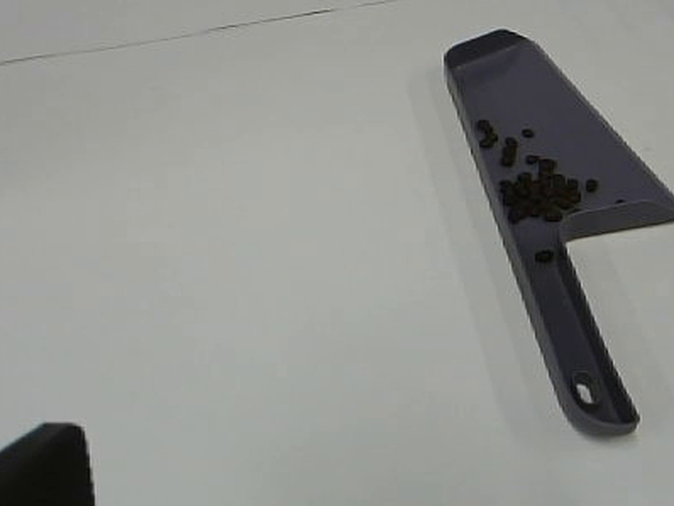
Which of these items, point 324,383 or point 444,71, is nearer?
point 324,383

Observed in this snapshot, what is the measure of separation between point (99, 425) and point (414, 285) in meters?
0.187

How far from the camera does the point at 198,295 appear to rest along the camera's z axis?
1.642 feet

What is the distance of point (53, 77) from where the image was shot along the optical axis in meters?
0.678

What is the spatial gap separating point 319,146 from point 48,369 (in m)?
0.230

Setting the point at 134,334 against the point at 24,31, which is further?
the point at 24,31

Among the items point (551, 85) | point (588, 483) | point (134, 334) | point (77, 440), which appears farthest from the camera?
point (551, 85)

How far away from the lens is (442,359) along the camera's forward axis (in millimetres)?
448

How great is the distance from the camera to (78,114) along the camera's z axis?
640 mm

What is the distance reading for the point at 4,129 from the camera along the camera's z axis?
636 mm

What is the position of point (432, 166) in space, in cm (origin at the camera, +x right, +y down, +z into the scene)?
(6.4, -5.8, 55.8)

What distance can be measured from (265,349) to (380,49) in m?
0.298

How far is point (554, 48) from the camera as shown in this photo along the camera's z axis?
63.7 centimetres

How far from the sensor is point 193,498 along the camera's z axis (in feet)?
1.341

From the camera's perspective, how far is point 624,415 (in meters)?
0.403

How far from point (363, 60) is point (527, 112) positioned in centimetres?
14.2

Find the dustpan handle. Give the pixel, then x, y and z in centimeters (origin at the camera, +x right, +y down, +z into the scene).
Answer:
(583,364), at (13.0, 5.9, 43.3)

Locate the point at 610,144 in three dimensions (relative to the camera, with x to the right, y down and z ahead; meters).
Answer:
(0.184, -0.073, 0.552)
